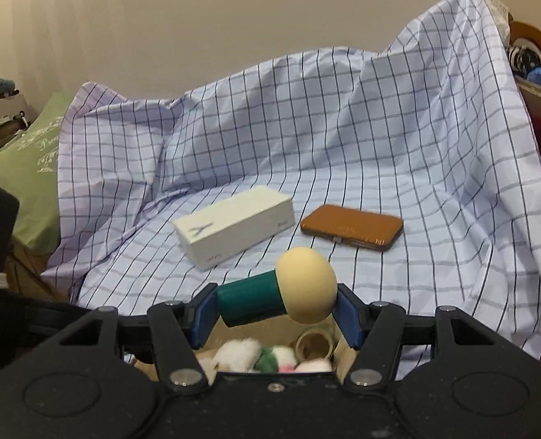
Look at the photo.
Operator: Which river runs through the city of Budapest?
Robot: The Danube
Operator: What depth does the camera see the point at (481, 249) at?
Robot: 0.324 m
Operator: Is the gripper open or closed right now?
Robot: It is closed around the object between its fingers.
Operator: Tell me how far into the scene the spot at (19, 175) sits, measured from the camera.
Robot: 0.455 m
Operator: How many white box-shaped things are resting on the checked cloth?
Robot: Just one
Operator: Now find how far the point at (317, 100) is from the spot at (19, 175).
Robot: 0.651 m
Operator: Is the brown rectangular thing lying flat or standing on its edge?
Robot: Lying flat
